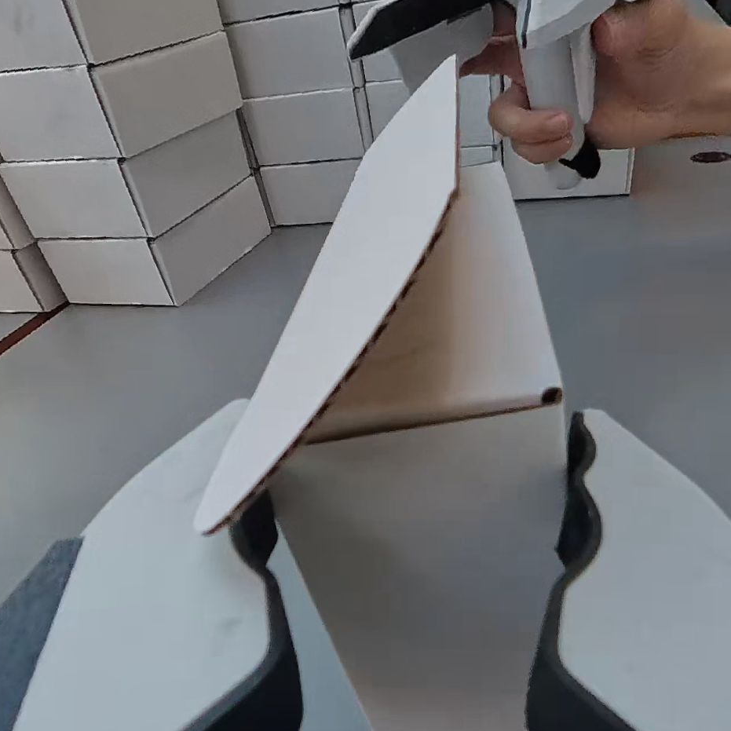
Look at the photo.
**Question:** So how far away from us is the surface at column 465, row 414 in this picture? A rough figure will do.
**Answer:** 10 cm

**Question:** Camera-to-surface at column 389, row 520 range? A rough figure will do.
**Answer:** 11 cm

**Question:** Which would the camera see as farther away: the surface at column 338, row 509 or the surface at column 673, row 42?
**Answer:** the surface at column 673, row 42

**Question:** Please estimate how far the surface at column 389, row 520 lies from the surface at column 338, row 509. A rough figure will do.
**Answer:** 1 cm

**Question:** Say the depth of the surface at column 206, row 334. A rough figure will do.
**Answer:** 47 cm

